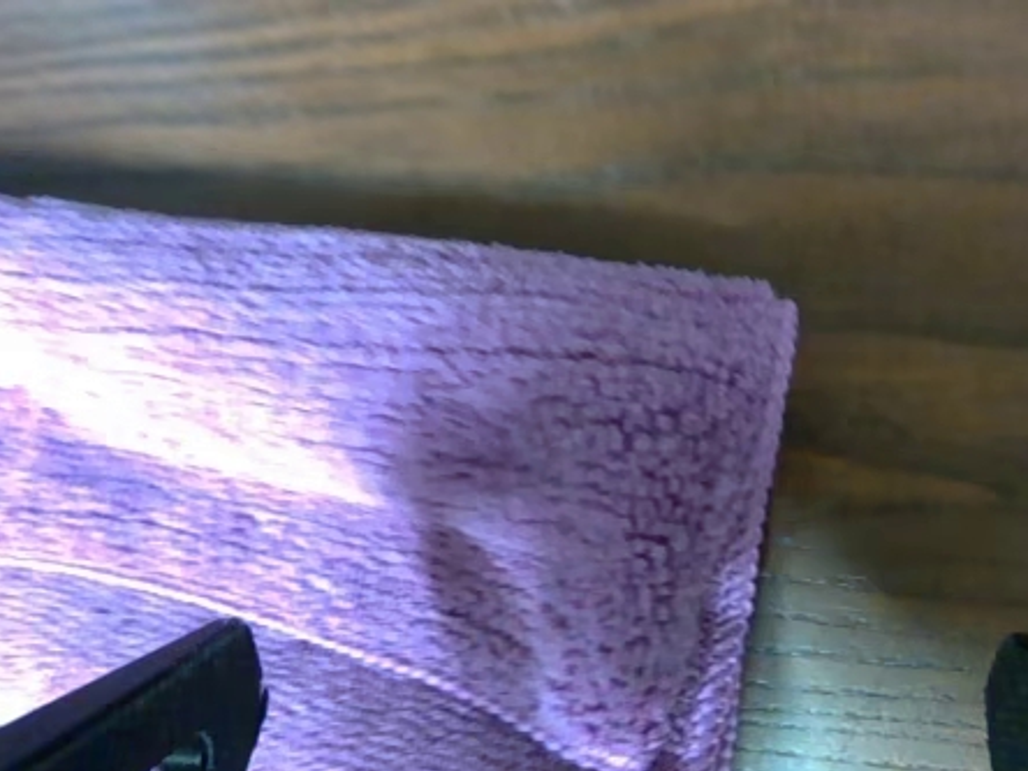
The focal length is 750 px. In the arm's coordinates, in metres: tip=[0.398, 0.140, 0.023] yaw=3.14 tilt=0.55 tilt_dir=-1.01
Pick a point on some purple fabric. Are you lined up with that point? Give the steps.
Purple fabric: pixel (401, 448)
Spot straight below the gripper: (628, 677)
Error right in the picture ≈ -0.034 m
Error up in the picture ≈ 0.030 m
Picture right, in the arm's axes = (cos(yaw), sin(yaw)) = (cos(3.14), sin(3.14)) = (-1.000, 0.002)
Picture up, in the arm's axes = (-sin(yaw), cos(yaw)) = (-0.002, -1.000)
Move = error right · picture right + error up · picture up = -0.034 · (-1.000, 0.002) + 0.030 · (-0.002, -1.000) = (0.034, -0.030) m
Goal = tip + move = (0.398, 0.140) + (0.034, -0.030) = (0.432, 0.110) m
Distance to move = √(0.034² + (-0.030)²) = 0.045 m
Lined up (within 0.02 m)? 0.045 ≥ 0.02, so no
